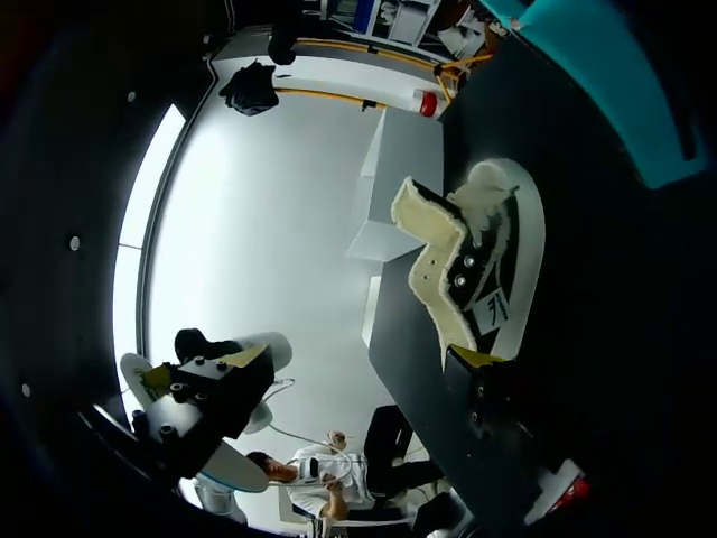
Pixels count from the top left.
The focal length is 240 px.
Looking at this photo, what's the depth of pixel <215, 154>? ~1.55 m
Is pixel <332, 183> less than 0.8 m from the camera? no
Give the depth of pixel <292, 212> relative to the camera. ~1.63 m
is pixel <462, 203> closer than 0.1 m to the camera no
